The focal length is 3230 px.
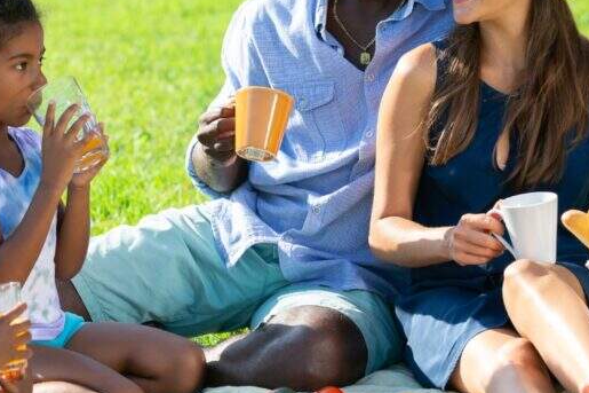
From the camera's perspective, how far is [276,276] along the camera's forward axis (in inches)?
437

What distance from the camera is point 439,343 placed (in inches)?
389

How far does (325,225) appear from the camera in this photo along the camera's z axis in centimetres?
1088

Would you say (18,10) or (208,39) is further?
(208,39)

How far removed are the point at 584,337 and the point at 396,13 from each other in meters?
2.36

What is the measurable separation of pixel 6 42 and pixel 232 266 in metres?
1.87

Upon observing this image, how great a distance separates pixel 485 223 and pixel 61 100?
136cm

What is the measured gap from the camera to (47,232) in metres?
9.27

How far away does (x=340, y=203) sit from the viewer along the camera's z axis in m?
10.8

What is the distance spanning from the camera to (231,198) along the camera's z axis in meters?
11.4

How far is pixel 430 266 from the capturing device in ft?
33.8

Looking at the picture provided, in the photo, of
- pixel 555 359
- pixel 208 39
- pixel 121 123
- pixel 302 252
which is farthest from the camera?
pixel 208 39

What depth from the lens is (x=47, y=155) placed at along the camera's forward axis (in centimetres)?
931

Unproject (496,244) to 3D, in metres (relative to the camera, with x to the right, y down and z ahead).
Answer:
(0.56, 0.13, 8.99)

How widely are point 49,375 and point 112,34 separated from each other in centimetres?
1417

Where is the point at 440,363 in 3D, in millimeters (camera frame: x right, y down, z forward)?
(447, 510, 9855)

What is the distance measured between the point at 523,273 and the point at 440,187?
1090 millimetres

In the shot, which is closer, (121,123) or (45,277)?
(45,277)

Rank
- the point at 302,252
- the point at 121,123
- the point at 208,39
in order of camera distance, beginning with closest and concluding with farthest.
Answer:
the point at 302,252
the point at 121,123
the point at 208,39

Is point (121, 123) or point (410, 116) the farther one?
point (121, 123)

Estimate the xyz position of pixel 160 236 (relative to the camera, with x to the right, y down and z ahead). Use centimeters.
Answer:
(-47, 14, 1132)

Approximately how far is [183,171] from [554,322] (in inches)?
274

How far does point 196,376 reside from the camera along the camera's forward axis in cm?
1018
